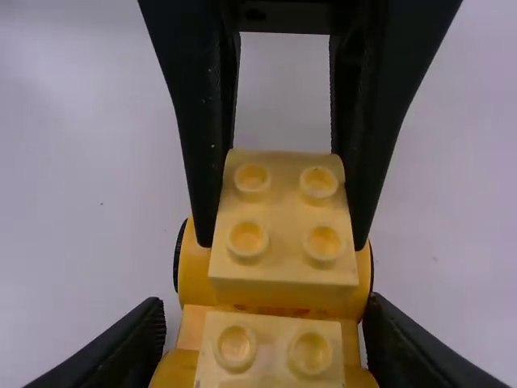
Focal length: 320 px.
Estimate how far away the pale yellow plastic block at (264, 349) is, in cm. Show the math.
Actual span ≈ 3.0 cm
Edges: (200, 349), (341, 349)
Span in the image = 341 - 200 = 141 px
Distance from the camera = focal length × actual span / span in the image = 320 × 3.0 / 141 = 6.8 cm
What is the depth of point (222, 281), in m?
0.068
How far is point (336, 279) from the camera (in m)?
0.067
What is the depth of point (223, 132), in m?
0.082
